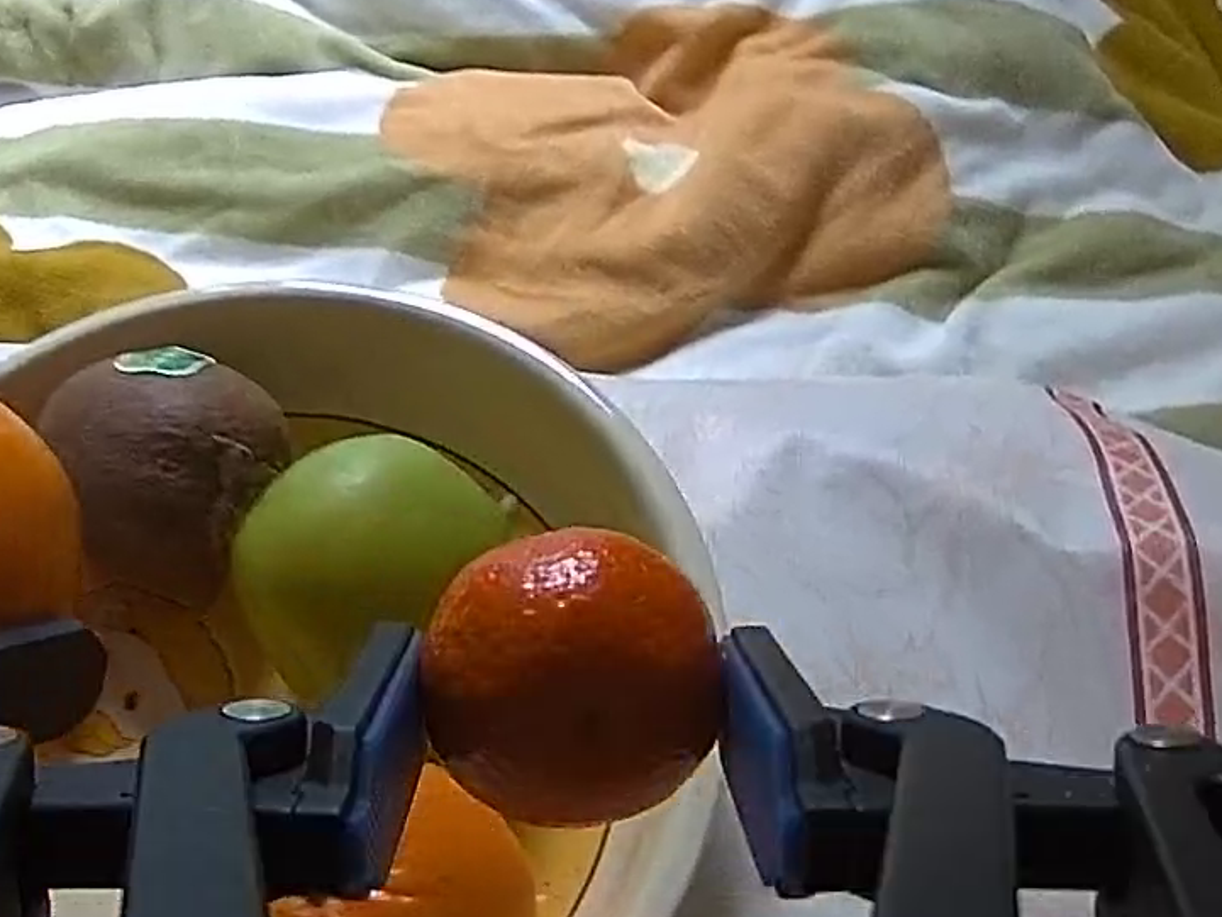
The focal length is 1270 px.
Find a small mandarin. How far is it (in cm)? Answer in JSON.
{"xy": [572, 678], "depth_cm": 12.5}
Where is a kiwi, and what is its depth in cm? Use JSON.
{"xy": [158, 468], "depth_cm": 24.2}
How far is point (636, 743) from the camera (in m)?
0.126
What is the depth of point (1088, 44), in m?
0.634
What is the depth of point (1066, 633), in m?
0.241
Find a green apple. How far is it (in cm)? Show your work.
Location: (360, 541)
Endpoints: (252, 638), (452, 460)
Size in the image = sqrt((452 - 252)**2 + (638 - 460)**2) = 268 px
True size ~ 4.9 cm
Depth = focal length * true size / size in the image = 1270 * 4.9 / 268 = 23.2 cm
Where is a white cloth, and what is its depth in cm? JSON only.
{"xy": [934, 536], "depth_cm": 26.3}
